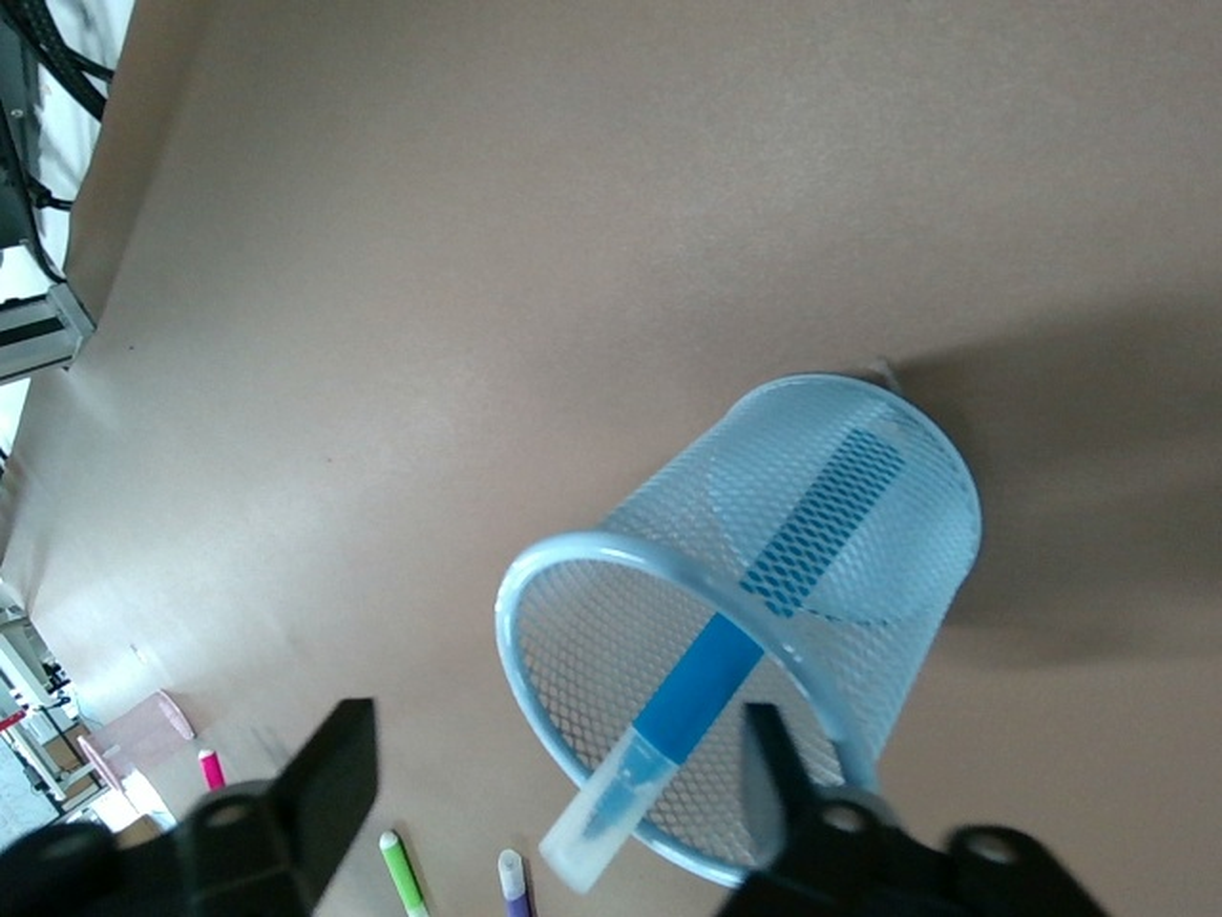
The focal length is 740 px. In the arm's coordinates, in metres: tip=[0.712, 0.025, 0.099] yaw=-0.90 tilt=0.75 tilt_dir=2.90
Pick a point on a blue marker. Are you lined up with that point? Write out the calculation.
Blue marker: at (718, 671)
Spot straight below the gripper: (770, 513)
Offset right in the picture: about 0.023 m (measured in the arm's xy plane; from this camera angle, the point appears left of the landing spot)
Offset up in the picture: about 0.010 m (measured in the arm's xy plane; from this camera angle, the point appears below the landing spot)
Picture right, in the arm's axes = (cos(yaw), sin(yaw)) = (cos(-0.90), sin(-0.90)) = (0.622, -0.783)
Picture up, in the arm's axes = (-sin(yaw), cos(yaw)) = (0.783, 0.622)
Move = offset right * picture right + offset up * picture up = 0.023 * (0.622, -0.783) + 0.010 * (0.783, 0.622) = (0.022, -0.012) m
New position = tip + move = (0.712, 0.025) + (0.022, -0.012) = (0.734, 0.013) m
Distance to move = sqrt(0.022^2 + (-0.012)^2) = 0.025 m
Lined up (within 0.02 m)? 0.025 >= 0.02, so no
